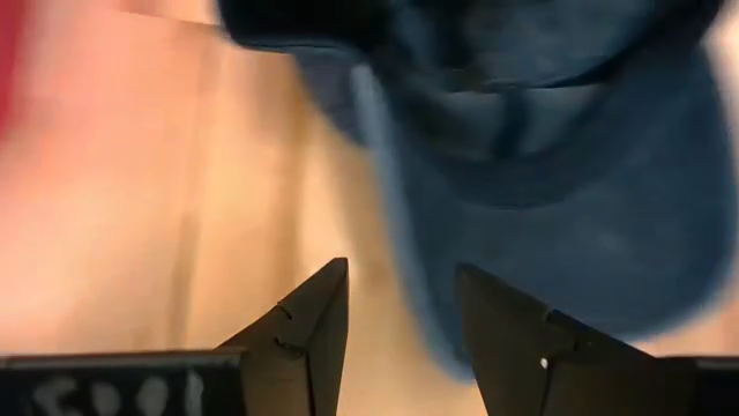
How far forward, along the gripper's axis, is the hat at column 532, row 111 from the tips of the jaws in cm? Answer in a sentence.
The fingertips would draw level with the hat at column 532, row 111 after a forward move of 9.5 centimeters.
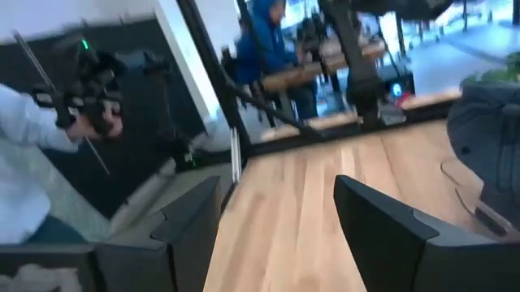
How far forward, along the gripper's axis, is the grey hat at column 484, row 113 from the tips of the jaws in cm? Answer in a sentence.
The fingertips would draw level with the grey hat at column 484, row 113 after a forward move of 18.3 centimeters.
